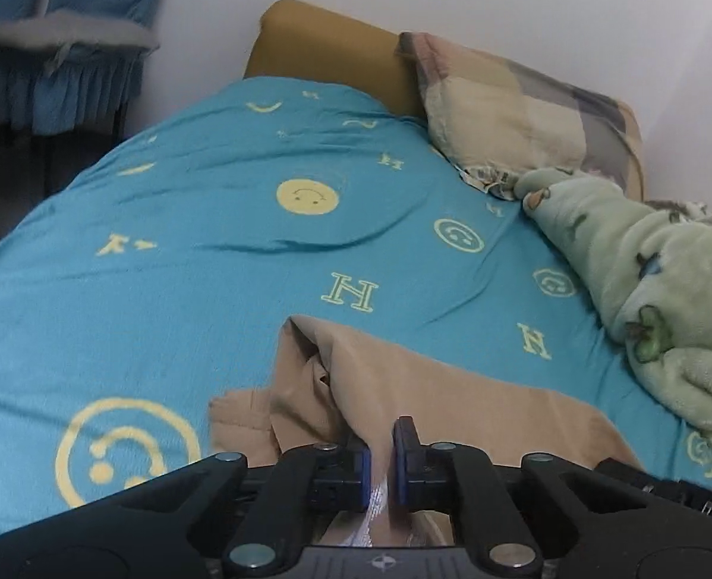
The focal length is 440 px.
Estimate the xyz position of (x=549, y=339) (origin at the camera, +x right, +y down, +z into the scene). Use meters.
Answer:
(0.206, 0.051, 0.440)

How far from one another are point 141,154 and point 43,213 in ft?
0.457

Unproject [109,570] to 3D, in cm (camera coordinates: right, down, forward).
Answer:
(-3.8, 4.0, 4.8)

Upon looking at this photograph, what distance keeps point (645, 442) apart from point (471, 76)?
75.4 centimetres

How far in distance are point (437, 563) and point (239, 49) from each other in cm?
119.8

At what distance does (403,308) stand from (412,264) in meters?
0.080

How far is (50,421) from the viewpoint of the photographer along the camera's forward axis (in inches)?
7.10

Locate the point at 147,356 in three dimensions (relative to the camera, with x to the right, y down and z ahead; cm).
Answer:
(-12.2, 3.7, 23.6)

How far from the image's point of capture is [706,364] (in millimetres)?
394

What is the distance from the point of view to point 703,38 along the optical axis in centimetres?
85.3

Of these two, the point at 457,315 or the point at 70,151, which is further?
the point at 70,151

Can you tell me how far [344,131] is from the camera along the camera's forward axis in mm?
667

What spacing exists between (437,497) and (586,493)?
3.5 cm

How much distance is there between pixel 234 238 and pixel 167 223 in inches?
2.35

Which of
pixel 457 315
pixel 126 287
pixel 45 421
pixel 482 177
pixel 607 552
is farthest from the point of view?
pixel 482 177

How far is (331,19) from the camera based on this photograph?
0.895 metres

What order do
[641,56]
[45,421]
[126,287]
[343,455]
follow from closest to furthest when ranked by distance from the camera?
[343,455] → [45,421] → [126,287] → [641,56]

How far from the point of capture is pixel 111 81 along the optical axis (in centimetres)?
83.8

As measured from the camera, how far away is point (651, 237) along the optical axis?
49.4 cm

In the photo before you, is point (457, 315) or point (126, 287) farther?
point (457, 315)

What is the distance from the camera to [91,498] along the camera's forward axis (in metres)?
0.162

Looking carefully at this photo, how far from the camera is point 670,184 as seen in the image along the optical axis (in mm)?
971

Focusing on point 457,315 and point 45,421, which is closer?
point 45,421
